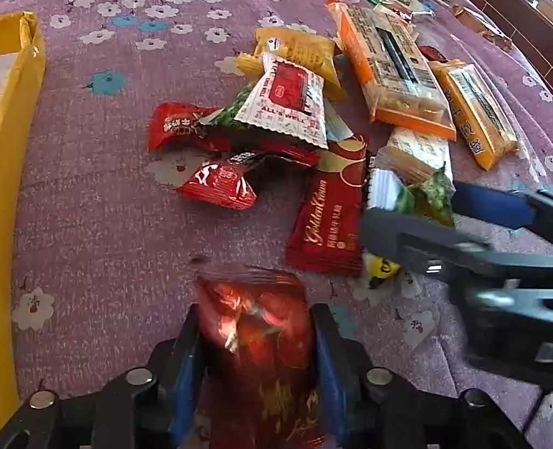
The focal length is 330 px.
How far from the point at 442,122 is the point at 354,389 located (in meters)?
0.183

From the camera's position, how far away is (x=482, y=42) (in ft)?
1.166

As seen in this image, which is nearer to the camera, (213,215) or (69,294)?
(69,294)

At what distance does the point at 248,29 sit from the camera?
23.4 centimetres

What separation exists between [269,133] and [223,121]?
0.024 metres

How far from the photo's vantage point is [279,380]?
87mm

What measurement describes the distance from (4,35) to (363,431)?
0.283m

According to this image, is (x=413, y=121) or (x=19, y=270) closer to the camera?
(x=19, y=270)

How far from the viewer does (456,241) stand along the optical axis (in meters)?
0.094

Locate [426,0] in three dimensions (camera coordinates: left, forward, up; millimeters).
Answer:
(-242, 404, 353)

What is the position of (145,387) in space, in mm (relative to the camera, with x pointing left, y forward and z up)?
(31, 69, -39)

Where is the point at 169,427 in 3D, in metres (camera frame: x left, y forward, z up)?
(0.023, 0.061, -0.045)

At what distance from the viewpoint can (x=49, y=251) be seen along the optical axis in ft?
0.400

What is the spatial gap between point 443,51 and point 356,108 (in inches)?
7.99

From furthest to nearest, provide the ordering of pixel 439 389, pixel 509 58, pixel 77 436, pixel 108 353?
pixel 509 58 > pixel 439 389 > pixel 108 353 > pixel 77 436

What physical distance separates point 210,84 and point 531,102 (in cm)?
38.9

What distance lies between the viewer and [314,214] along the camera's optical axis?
151 millimetres

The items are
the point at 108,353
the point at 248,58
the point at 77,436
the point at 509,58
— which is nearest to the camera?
the point at 77,436

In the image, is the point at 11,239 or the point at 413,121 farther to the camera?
the point at 413,121

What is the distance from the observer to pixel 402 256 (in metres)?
0.109

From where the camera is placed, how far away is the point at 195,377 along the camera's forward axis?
85 mm

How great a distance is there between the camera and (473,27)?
0.376 metres

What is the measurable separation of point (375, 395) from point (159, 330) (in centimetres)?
8.5
